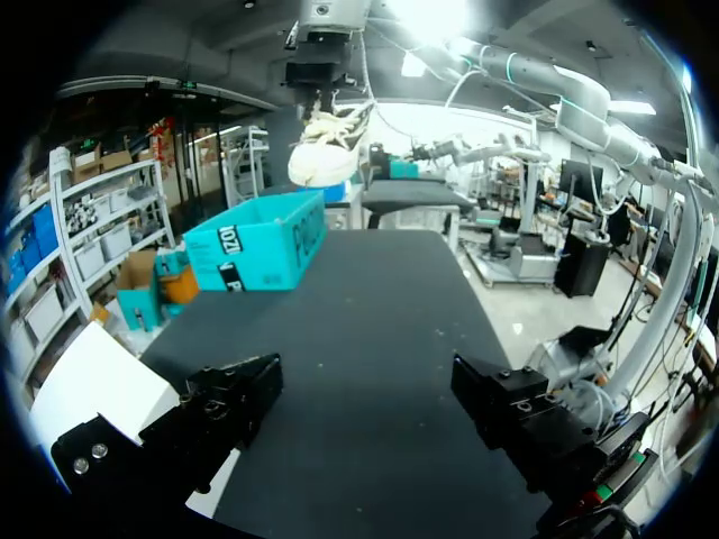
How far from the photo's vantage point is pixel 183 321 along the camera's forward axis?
40.8cm

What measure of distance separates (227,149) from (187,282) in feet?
9.34

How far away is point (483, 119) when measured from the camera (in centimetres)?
403.6

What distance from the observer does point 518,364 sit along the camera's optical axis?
1.10 metres

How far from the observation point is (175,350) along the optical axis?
330 millimetres

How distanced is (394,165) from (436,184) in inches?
33.16

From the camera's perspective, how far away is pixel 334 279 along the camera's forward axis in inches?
21.78

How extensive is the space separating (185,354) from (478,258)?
2301 mm

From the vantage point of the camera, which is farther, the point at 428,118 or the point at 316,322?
the point at 428,118

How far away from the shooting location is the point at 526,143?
1.44 meters

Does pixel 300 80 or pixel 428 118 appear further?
pixel 428 118

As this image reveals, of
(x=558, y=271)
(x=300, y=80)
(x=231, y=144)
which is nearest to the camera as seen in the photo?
(x=300, y=80)

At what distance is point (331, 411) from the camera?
0.854 ft

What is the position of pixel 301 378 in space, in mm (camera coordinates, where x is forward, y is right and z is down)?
(306, -91, 145)

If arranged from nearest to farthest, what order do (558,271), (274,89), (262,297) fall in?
1. (262,297)
2. (558,271)
3. (274,89)

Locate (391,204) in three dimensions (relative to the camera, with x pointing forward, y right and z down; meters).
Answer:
(1.395, 0.153, -0.434)

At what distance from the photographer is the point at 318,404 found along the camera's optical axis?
10.58 inches

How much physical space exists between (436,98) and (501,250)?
13.690 ft

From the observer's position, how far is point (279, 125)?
152.2cm

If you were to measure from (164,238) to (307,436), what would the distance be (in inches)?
101.05

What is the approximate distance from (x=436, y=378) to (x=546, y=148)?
6047 millimetres

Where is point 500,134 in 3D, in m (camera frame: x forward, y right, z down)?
(1.104, 0.830, -0.882)

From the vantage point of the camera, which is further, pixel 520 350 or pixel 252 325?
pixel 520 350
